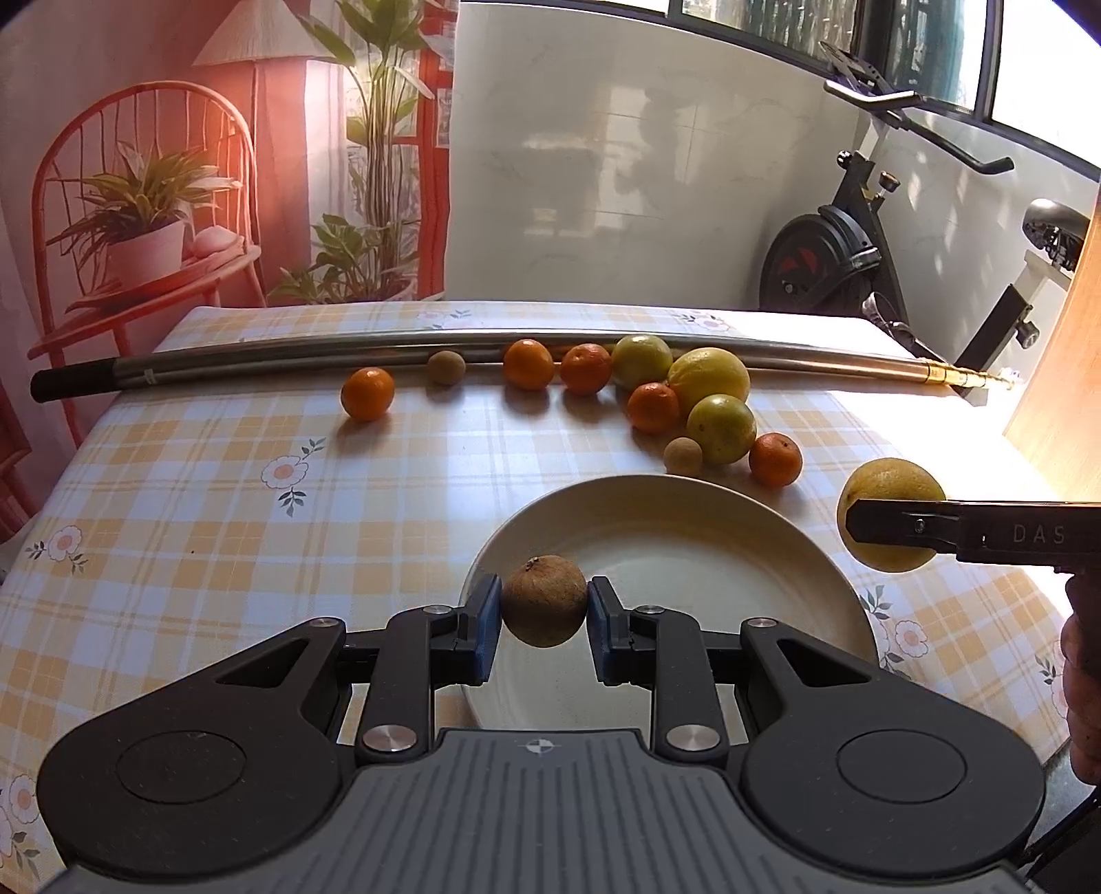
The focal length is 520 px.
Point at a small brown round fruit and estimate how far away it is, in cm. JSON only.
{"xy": [544, 600], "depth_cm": 13.7}
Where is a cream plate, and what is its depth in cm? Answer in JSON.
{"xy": [686, 544], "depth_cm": 27.4}
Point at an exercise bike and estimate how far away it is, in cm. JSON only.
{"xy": [831, 265], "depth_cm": 111.9}
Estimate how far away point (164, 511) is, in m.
0.26
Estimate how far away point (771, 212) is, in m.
1.39
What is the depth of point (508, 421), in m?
0.36
